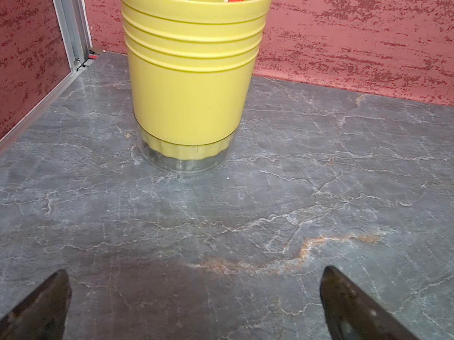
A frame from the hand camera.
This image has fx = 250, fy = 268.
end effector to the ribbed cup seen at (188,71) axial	0.11 m
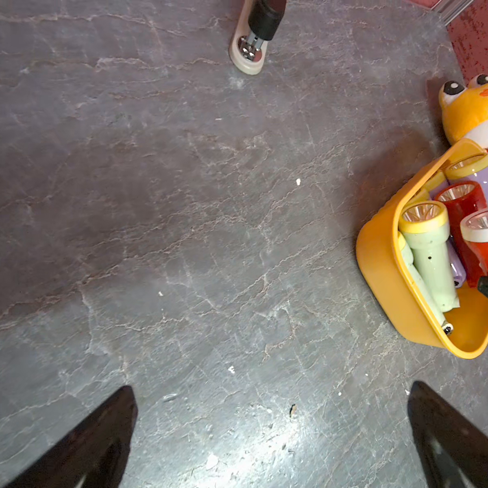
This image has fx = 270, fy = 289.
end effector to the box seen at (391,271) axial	0.16 m
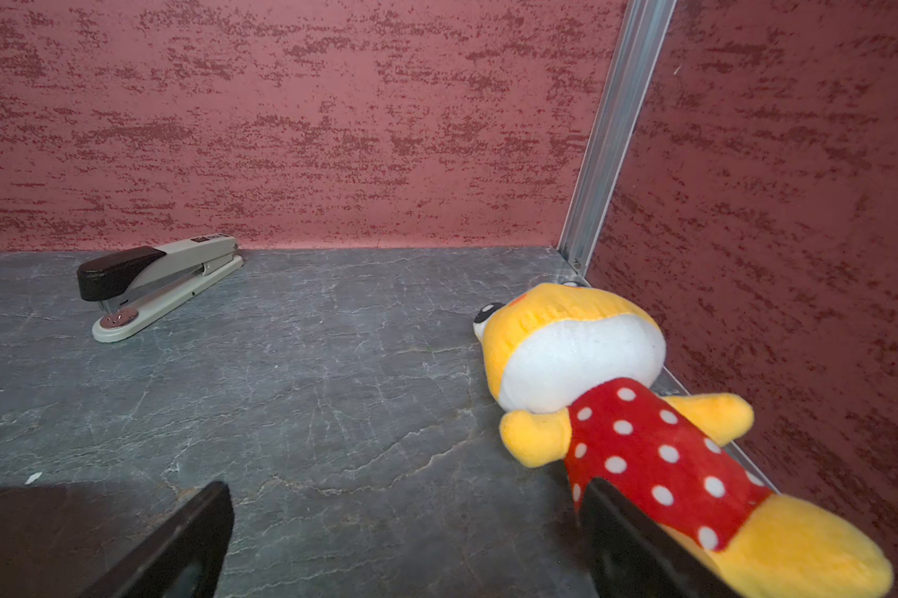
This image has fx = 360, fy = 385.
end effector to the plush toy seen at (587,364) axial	0.11 m
